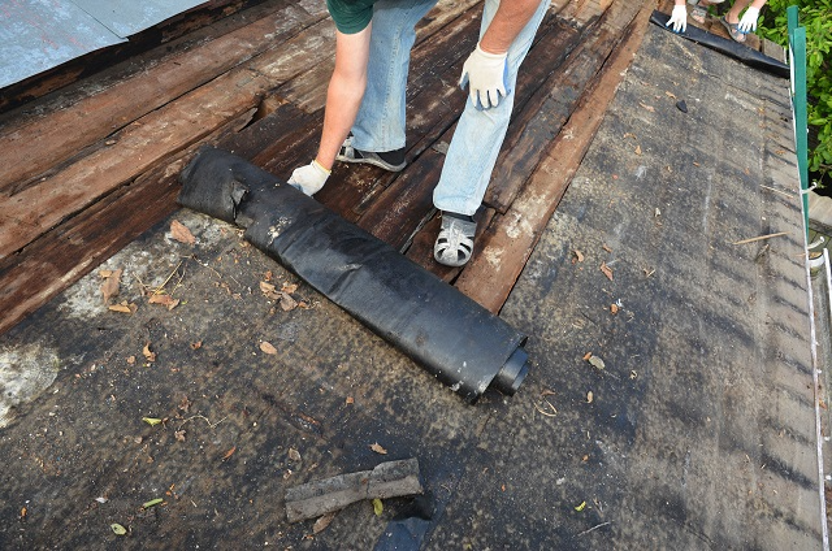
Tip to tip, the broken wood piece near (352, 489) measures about 0.30 meters.
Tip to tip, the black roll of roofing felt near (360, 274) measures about 1.05 meters.
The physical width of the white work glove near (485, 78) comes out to 0.12 meters.
